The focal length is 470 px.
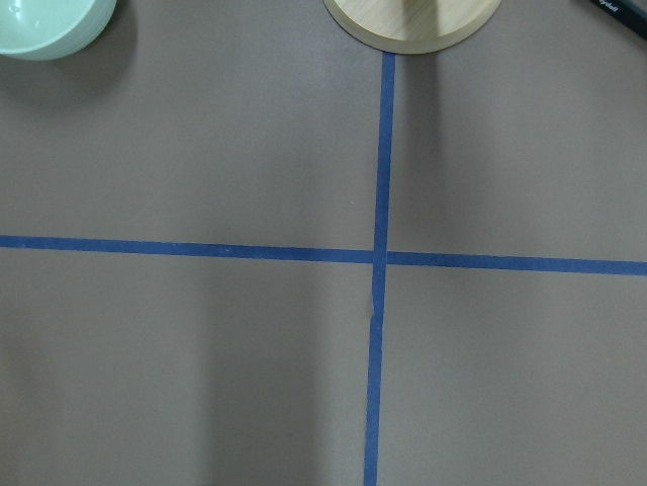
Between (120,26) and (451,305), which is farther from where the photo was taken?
(120,26)

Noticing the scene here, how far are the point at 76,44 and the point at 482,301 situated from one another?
35.6 centimetres

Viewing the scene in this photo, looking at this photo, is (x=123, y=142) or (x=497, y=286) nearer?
(x=497, y=286)

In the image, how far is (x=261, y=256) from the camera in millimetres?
363

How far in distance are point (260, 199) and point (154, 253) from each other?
9.5 cm

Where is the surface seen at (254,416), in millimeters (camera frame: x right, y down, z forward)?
(-54, 135, 360)

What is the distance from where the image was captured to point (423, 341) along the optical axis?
1.156 ft

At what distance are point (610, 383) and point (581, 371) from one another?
0.022 meters

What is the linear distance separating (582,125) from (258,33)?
25.8 cm

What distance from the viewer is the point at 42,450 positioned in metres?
0.373

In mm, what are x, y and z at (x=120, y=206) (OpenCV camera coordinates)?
(-163, -28, 374)

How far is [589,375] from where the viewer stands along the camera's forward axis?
343 mm

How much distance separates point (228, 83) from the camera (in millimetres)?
370

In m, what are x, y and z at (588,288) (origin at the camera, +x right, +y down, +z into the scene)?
(0.195, 0.034, 0.344)

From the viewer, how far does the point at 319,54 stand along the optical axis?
14.37 inches

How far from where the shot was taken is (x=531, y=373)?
1.134 feet

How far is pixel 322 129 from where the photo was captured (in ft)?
1.190

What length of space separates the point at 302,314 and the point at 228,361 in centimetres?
6.9

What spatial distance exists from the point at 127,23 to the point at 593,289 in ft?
1.366

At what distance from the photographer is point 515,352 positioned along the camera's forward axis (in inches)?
13.66

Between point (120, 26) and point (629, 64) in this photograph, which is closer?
point (629, 64)
